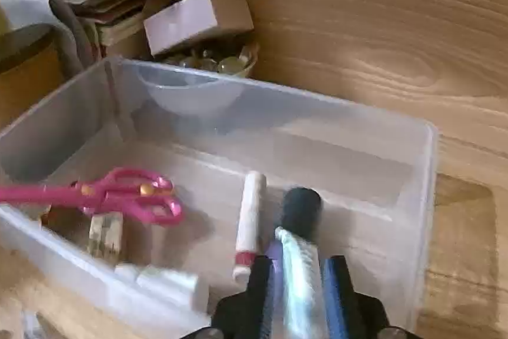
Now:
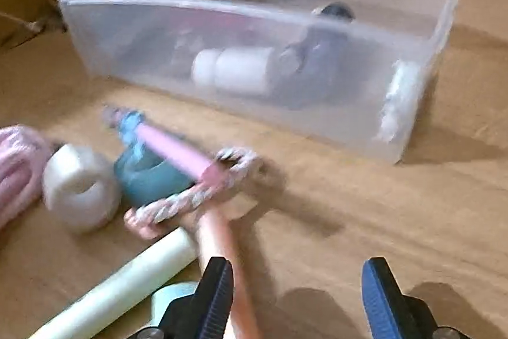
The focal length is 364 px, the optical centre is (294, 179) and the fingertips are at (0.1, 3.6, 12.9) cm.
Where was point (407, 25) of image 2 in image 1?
[364, 184]
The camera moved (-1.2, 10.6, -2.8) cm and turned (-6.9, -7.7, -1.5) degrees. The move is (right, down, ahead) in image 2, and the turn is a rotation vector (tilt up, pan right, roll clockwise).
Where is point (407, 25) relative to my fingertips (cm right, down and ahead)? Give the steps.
In image 1: (364, 184)
Lens distortion: too large to triangulate
Depth ≈ 27.3 cm
Right of the camera ≈ 9.4 cm
Down from the camera ≈ -12.8 cm
From the fingertips = (right, down, depth) − fingertips = (9.4, -12.8, 27.3) − (0.1, 3.6, 12.9) = (9.3, -16.4, 14.4) cm
Would the fingertips close on that exact spot? no
